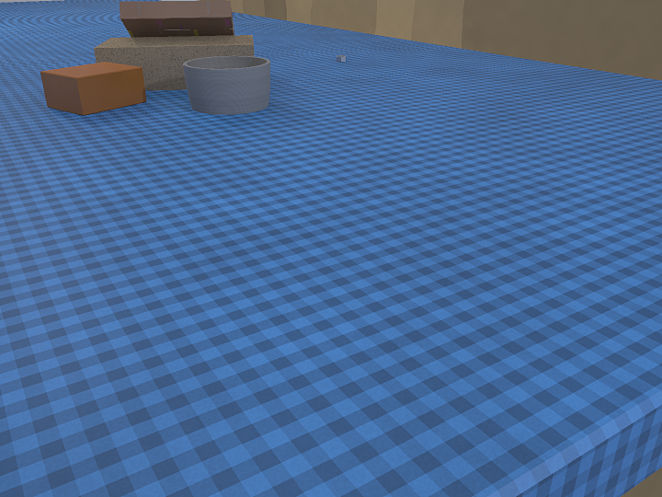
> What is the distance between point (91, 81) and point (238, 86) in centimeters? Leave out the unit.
10
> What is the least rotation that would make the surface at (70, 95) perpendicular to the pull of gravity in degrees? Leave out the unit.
90
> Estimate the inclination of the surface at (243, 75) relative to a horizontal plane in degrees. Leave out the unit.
89
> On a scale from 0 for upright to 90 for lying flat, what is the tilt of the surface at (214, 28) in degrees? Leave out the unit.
63
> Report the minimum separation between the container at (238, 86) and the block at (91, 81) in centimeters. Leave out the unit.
3
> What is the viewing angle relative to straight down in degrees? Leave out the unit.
64
